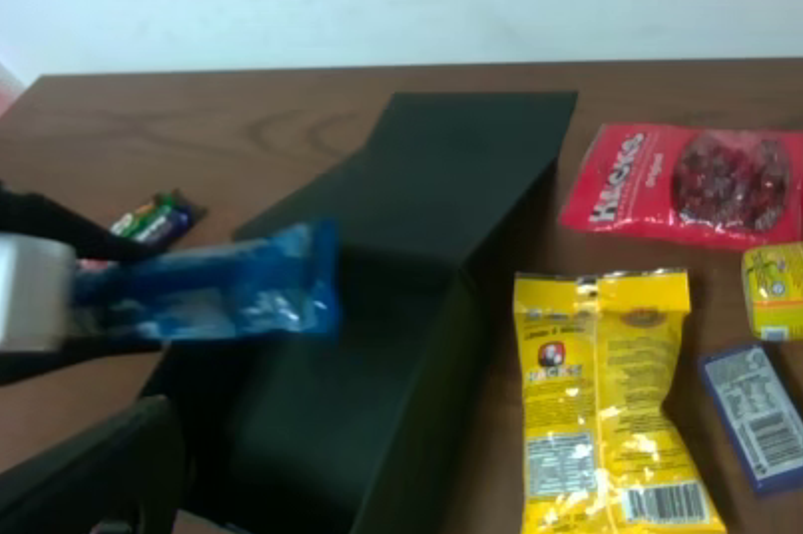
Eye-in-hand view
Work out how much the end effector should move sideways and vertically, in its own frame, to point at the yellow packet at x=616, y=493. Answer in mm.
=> Right by 69 mm, down by 209 mm.
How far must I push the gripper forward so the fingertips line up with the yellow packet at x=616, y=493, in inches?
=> 7.0 in.
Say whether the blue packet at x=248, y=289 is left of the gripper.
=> Yep.
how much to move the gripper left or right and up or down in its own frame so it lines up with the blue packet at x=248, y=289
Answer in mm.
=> Left by 117 mm, down by 96 mm.
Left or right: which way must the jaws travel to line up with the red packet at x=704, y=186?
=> Right.
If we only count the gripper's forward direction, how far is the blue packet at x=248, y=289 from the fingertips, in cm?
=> 19.9 cm.
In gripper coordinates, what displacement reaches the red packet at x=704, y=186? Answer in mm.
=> Right by 149 mm, down by 98 mm, forward by 340 mm.
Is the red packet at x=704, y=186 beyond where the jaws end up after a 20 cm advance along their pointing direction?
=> Yep.
